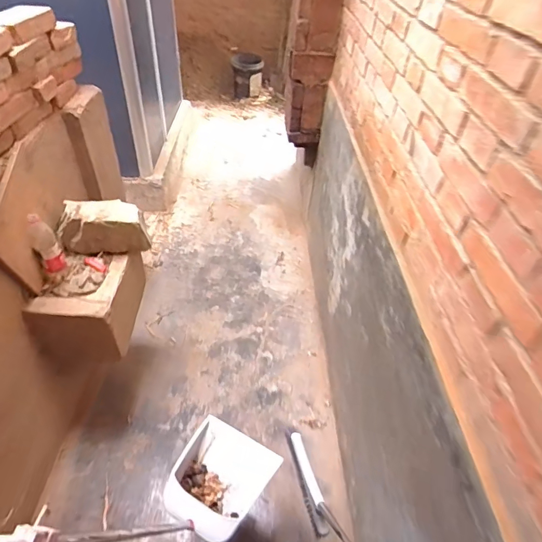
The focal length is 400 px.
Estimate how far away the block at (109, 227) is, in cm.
135.9
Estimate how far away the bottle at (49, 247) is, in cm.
121.1
